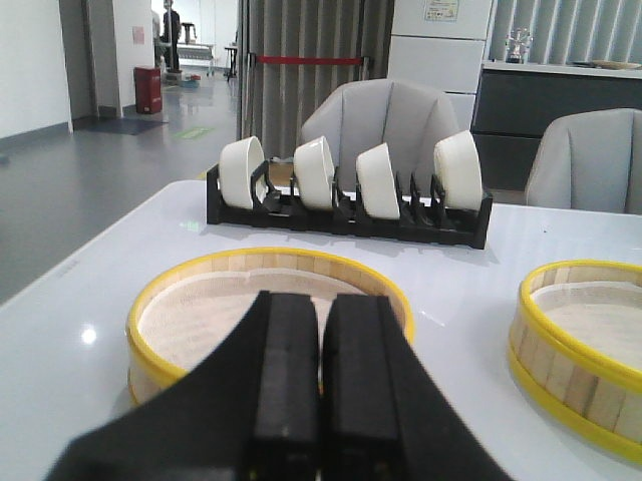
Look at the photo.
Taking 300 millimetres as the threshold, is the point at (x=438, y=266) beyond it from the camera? Yes.
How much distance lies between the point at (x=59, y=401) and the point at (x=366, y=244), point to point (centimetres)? Around 43.2 centimetres.
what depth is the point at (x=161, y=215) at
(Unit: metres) I'd estimate 0.752 metres.
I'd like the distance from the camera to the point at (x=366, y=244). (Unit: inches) Depth: 27.6 inches.
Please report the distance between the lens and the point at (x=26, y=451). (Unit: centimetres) It's about 32.3 centimetres away.
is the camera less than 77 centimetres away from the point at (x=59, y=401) Yes.
